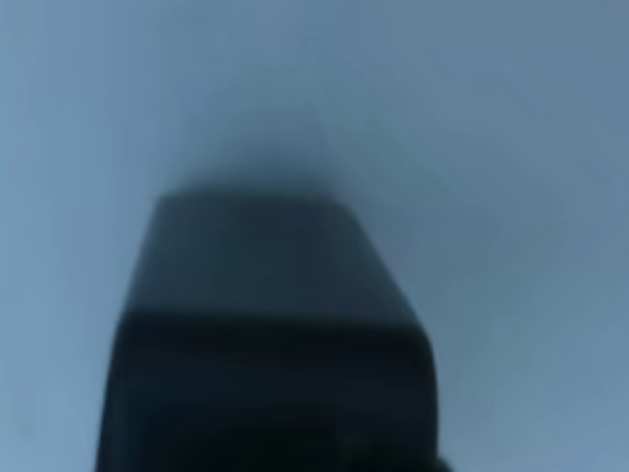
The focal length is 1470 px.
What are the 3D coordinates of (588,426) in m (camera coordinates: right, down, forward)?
(0.048, 0.034, 0.263)

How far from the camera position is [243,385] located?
0.15 meters

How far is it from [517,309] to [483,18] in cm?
5.0

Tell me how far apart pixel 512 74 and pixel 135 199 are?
0.07 meters

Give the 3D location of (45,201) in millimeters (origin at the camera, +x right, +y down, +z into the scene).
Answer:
(-45, -6, 247)

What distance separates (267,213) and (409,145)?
35 mm

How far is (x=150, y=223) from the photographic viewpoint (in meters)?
0.23

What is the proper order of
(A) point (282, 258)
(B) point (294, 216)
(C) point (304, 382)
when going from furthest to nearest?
(B) point (294, 216)
(A) point (282, 258)
(C) point (304, 382)

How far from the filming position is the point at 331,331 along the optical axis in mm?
155

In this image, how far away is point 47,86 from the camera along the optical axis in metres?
0.24

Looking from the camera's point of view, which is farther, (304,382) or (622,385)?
(622,385)

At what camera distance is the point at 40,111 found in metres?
0.24

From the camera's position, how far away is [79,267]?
0.25m

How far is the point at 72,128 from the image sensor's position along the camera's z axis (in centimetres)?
24.6

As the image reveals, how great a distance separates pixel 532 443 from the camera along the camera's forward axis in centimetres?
26.3

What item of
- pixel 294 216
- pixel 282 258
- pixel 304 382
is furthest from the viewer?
pixel 294 216

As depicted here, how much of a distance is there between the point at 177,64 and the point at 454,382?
7.3cm

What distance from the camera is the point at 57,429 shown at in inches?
9.92

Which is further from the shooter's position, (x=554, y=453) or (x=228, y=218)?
(x=554, y=453)

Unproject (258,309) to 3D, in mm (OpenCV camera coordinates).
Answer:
(-6, 8, 159)

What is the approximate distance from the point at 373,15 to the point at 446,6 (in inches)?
0.48

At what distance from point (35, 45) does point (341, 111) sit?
5.2cm

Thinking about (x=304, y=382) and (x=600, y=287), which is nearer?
(x=304, y=382)
